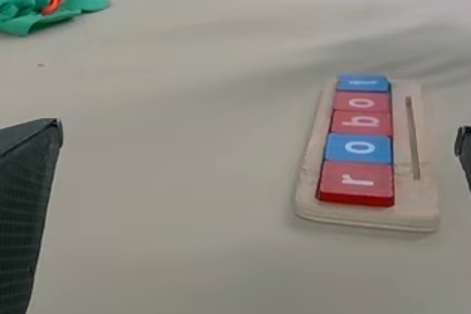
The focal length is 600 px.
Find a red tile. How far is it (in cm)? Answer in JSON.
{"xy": [349, 184], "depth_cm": 23.8}
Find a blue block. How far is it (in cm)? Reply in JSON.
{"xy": [349, 148], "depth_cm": 26.7}
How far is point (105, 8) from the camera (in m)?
0.643
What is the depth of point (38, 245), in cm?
8.8
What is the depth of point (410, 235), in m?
0.219
